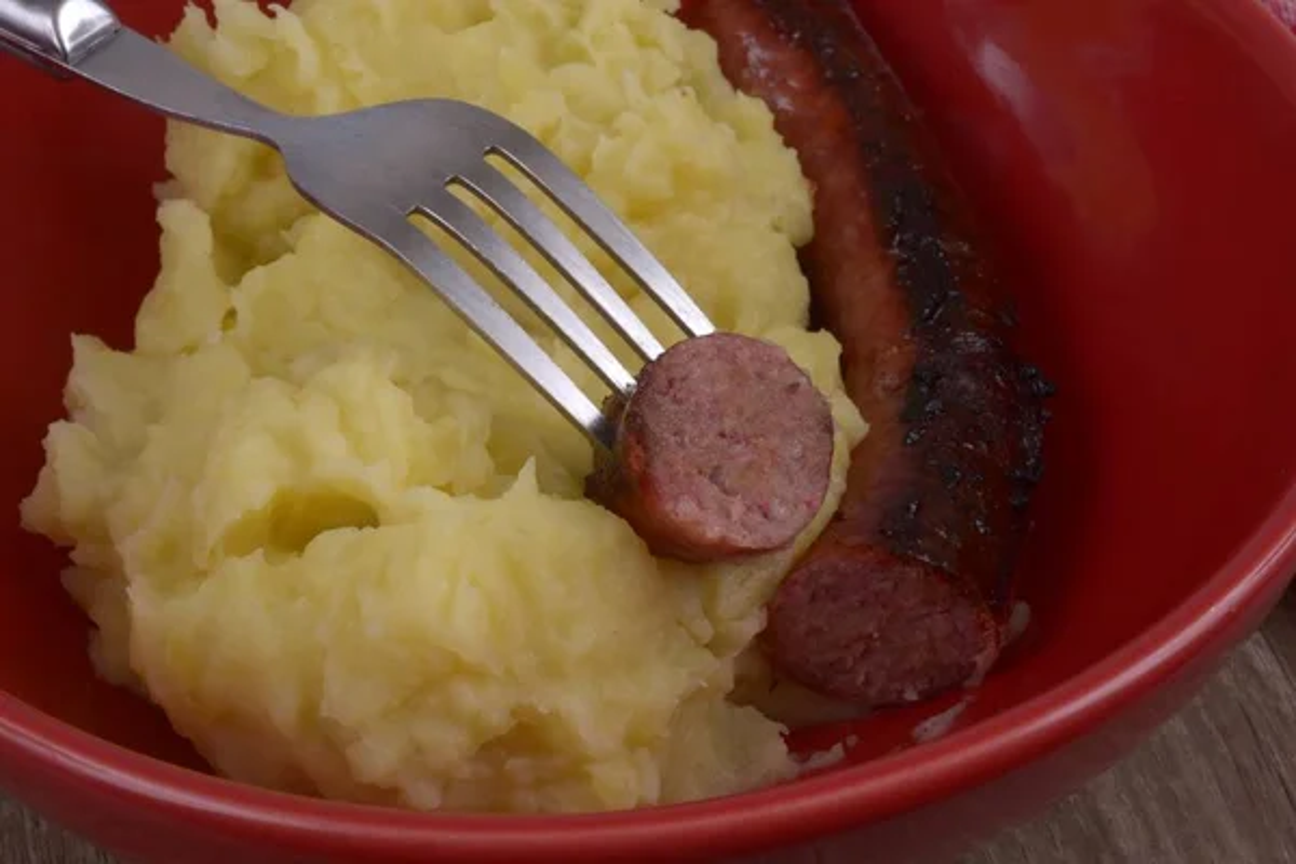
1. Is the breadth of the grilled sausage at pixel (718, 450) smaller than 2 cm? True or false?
False.
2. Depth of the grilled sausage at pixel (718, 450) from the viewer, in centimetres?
29.0 cm.
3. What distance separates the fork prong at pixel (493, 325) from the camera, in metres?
0.297 m.
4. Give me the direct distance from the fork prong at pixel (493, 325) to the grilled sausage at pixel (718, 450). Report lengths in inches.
1.5 in.
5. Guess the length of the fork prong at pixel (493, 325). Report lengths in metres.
0.045 m.
